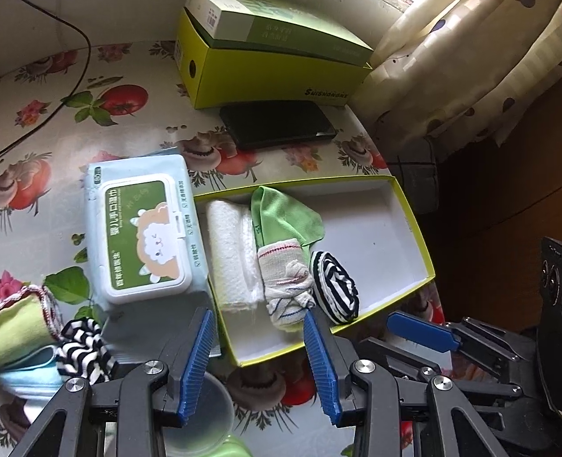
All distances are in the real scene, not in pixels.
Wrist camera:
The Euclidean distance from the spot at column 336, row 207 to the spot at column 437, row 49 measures 337 mm.
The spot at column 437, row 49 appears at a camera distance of 320 mm.
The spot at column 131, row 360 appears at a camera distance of 163 mm.
